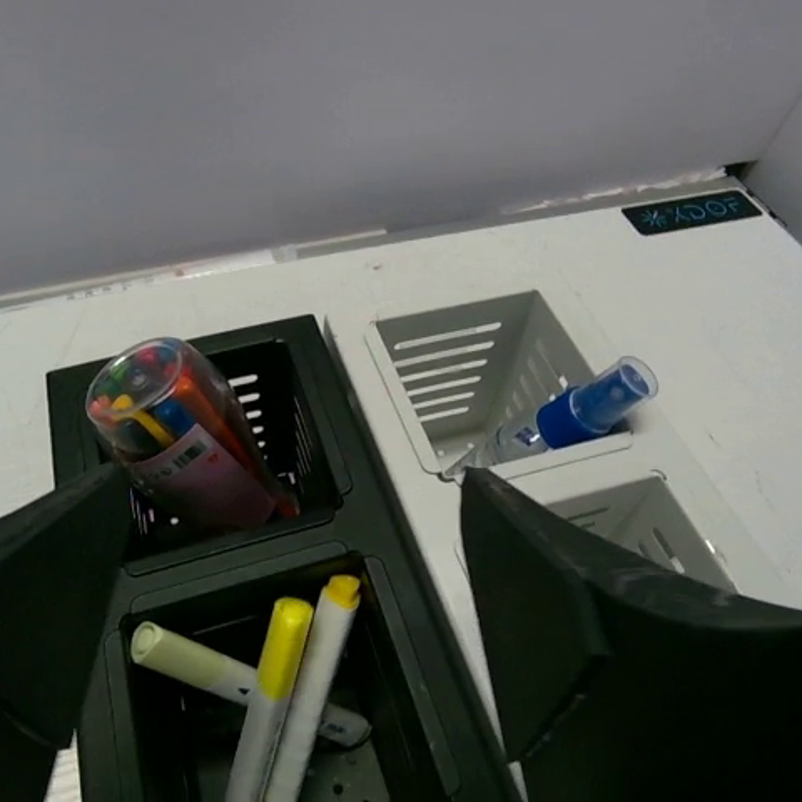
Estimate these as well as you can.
measured fingertip distance to the bottle near (582,416) ... 5.2 inches.
